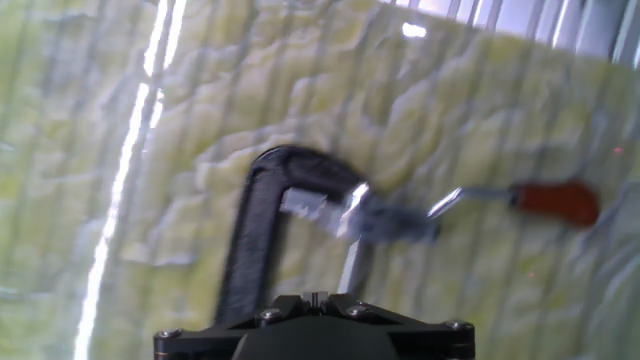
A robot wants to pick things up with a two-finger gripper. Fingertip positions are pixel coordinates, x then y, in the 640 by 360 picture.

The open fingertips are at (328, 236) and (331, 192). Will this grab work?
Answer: Yes

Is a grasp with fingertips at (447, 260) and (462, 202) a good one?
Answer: No

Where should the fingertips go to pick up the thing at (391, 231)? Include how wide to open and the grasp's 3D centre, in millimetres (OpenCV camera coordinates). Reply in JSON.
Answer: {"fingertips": [[374, 250], [389, 186]], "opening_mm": 58, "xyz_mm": [52, 38, 396]}

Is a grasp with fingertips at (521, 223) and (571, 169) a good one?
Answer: Yes

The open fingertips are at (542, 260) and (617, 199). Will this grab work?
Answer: No

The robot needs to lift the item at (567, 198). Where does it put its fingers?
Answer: [[537, 226], [551, 169]]

